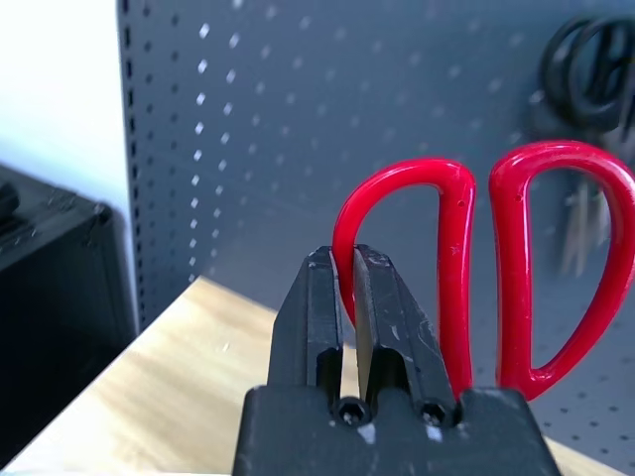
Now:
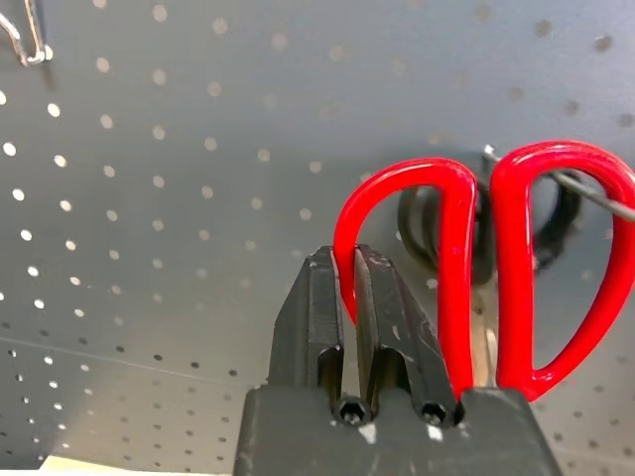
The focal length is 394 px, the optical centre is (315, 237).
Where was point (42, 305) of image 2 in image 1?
[228, 140]
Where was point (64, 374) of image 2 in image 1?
[230, 203]
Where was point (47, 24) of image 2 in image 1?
out of view
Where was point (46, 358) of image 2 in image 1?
[220, 188]
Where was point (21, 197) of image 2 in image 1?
[237, 44]
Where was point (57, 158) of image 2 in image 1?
[270, 10]
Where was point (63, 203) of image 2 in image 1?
[265, 50]
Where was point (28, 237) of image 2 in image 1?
[233, 78]
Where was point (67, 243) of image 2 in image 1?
[260, 86]
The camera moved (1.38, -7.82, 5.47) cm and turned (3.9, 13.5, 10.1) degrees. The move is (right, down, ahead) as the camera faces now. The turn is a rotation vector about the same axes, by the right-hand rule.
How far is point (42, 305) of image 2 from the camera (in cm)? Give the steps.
In image 1: (228, 140)
Lens distortion: small
With the camera's turn undone = (228, 140) rotated by (-3.9, -13.5, -10.1) degrees = (111, 187)
Shift in y = 187 − 305 = -118 px
Pixels from centre = 187 − 237 = -50 px
Depth = (focal length × move down − pixels from centre × move ahead) ÷ shift = (394 × (-7.82) − (-50) × 5.47) ÷ (-118) = (-3081.08 − (-273.5)) ÷ (-118) = -2807.58 ÷ (-118) = 23.8 cm
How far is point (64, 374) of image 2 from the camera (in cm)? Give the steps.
In image 1: (230, 203)
Lens distortion: small
With the camera's turn undone = (230, 203) rotated by (-3.9, -13.5, -10.1) degrees = (124, 253)
Shift in y = 253 − 374 = -121 px
Pixels from centre = 253 − 237 = 16 px
Depth = (focal length × move down − pixels from centre × move ahead) ÷ shift = (394 × (-7.82) − 16 × 5.47) ÷ (-121) = (-3081.08 − 87.52) ÷ (-121) = -3168.6 ÷ (-121) = 26.2 cm
